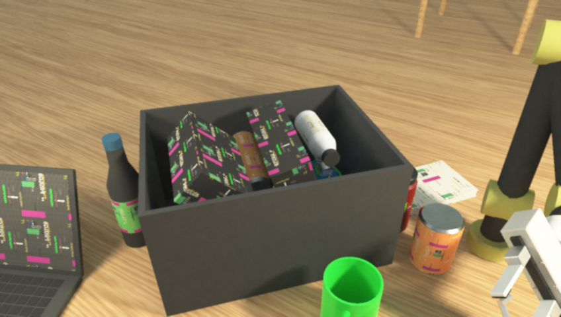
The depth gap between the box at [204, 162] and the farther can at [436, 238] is 9.0 cm.
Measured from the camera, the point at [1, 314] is 65.0 cm away.
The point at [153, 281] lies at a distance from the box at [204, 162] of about 27.6 cm.
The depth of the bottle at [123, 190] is 69.8 cm.
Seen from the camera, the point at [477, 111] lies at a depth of 120.2 cm.
